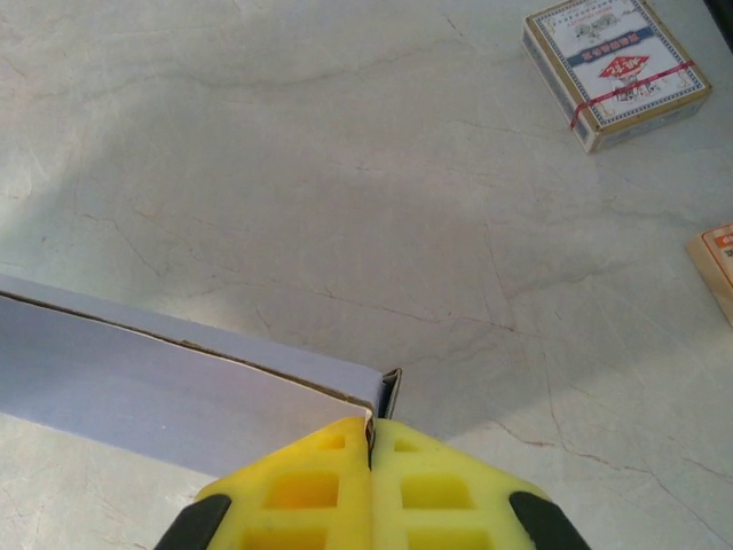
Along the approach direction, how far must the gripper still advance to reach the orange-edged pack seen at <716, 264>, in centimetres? Around 11.4 centimetres forward.
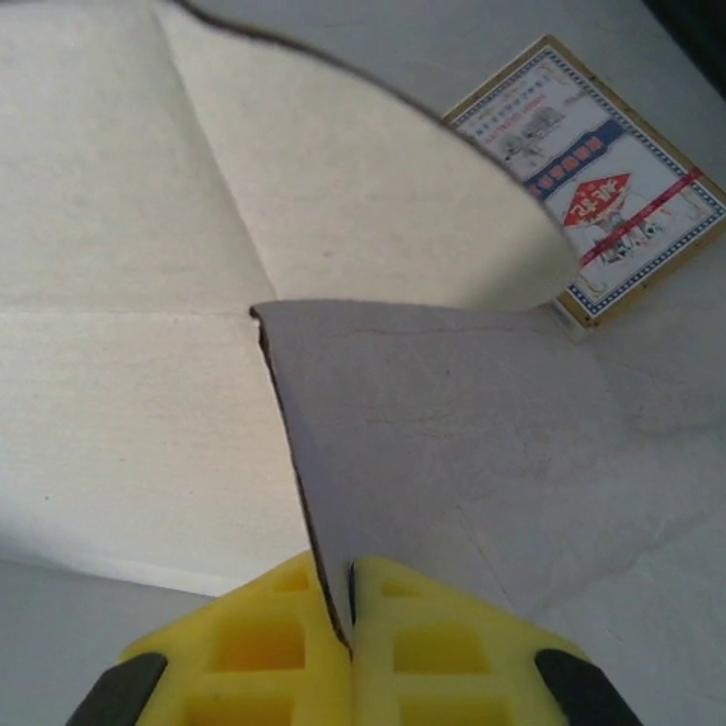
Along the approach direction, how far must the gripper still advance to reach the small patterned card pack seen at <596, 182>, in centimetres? Around 12.6 centimetres forward.
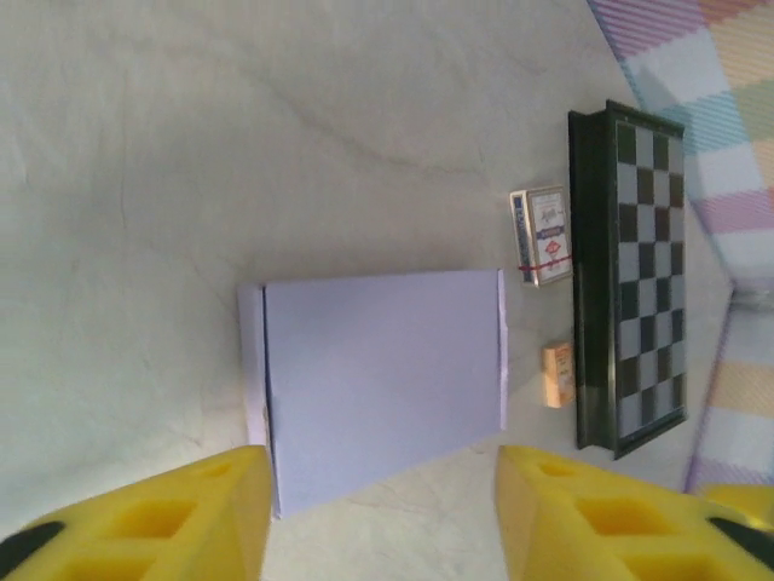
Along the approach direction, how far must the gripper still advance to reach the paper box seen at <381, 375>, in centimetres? Around 18.3 centimetres forward.
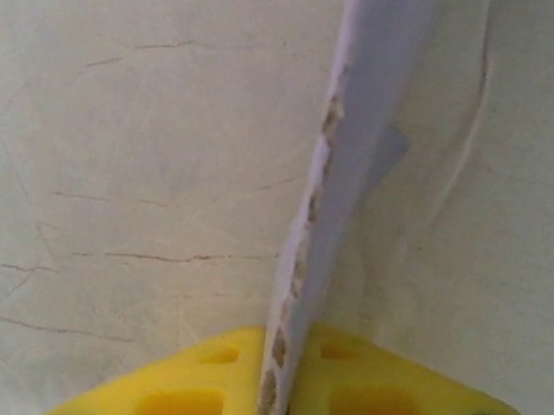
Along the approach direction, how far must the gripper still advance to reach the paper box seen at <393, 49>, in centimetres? Around 1.4 centimetres forward.
